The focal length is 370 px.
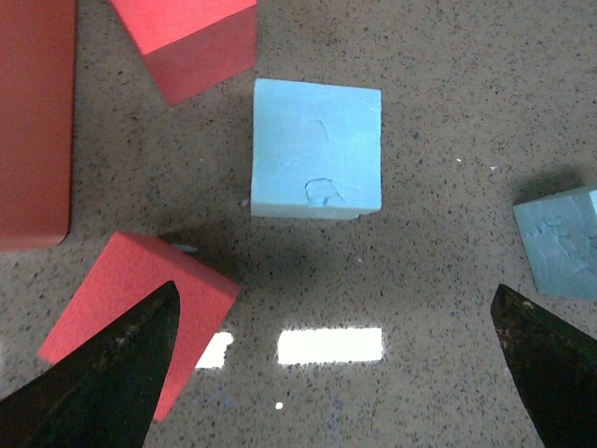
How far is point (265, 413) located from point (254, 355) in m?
0.033

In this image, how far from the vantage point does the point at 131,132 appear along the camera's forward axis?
8.58 inches

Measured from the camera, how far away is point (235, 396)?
21.2cm

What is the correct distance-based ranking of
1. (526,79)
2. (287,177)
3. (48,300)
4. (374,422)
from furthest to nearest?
(526,79) → (374,422) → (48,300) → (287,177)

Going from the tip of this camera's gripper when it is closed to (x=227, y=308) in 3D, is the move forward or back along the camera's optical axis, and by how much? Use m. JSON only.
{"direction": "forward", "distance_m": 0.055}

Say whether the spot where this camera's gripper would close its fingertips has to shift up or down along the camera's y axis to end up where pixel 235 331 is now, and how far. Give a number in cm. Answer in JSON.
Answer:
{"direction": "down", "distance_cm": 4.1}

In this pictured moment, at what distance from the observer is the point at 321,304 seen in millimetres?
225

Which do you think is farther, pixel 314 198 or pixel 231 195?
pixel 231 195

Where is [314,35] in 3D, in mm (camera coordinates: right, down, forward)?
(11, -126, 241)

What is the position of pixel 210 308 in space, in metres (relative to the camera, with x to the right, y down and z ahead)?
(-0.037, 0.033, 0.155)

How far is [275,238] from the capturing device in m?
0.224

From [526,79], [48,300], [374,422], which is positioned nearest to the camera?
[48,300]

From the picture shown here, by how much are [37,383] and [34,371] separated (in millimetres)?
171

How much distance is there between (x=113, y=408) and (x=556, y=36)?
34.8 cm

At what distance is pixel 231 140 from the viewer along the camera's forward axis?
0.225 metres

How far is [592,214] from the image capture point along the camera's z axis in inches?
7.52

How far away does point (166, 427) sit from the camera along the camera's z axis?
0.204 meters

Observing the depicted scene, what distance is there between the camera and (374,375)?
0.225 metres

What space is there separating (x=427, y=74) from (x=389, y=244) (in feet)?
0.393

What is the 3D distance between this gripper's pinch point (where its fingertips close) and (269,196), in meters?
0.075

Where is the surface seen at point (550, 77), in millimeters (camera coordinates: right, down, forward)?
(182, -109, 265)

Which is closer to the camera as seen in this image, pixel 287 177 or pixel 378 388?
pixel 287 177

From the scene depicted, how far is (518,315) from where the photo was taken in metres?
0.089

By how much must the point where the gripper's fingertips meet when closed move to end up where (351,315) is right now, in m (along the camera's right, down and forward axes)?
(0.022, 0.034, 0.125)

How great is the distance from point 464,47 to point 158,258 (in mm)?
246

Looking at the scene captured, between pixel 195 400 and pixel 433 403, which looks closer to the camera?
pixel 195 400

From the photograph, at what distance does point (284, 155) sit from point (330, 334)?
11.5cm
